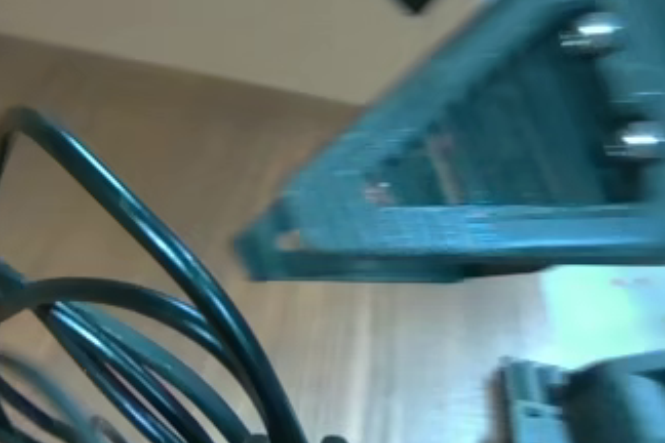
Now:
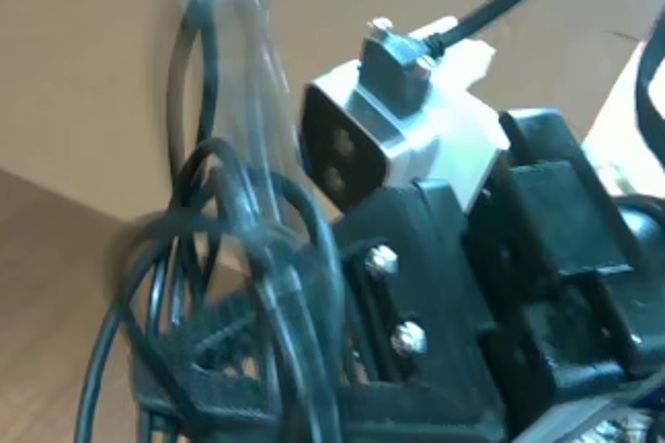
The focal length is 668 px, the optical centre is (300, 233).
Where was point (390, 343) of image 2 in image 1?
moved
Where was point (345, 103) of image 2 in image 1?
moved
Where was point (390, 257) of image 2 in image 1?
moved
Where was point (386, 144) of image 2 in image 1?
moved
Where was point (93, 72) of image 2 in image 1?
out of view
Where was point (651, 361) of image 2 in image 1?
moved
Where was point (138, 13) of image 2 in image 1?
out of view
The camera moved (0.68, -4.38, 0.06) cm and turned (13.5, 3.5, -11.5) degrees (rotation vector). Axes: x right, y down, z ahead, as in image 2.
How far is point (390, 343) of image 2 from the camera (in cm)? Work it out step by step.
Same point in image 1: it moved, so can't triangulate
Estimated depth ≈ 15.3 cm
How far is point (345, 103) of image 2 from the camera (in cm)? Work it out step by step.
Same point in image 1: it moved, so can't triangulate
Estimated depth ≈ 20.2 cm
